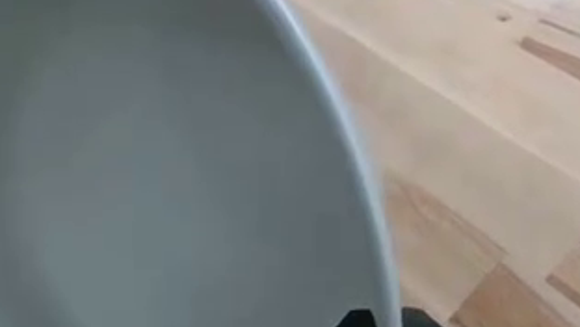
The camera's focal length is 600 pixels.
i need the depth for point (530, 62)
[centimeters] Its depth is about 31.8 cm.
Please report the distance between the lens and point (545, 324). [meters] About 0.263 m.
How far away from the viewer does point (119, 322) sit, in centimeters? Roughly 17.4 cm from the viewpoint.
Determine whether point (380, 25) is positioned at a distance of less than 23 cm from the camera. no
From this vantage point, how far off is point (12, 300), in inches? 7.2 in or so.
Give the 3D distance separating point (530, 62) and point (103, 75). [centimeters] About 23.8 cm apart.
